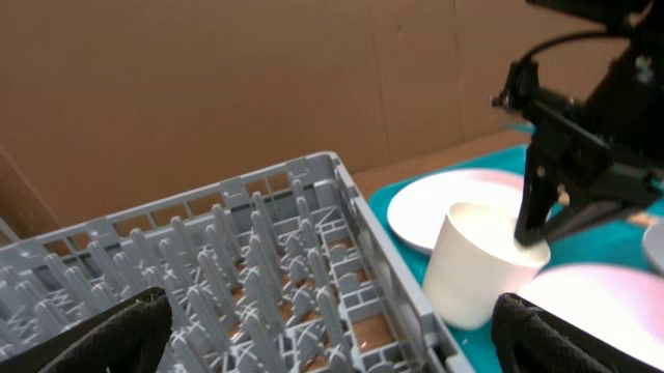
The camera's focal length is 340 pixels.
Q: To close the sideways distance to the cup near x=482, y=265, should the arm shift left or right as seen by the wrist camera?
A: Right
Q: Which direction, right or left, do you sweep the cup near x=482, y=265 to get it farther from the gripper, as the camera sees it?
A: Right
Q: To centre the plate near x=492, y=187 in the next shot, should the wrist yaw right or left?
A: Right
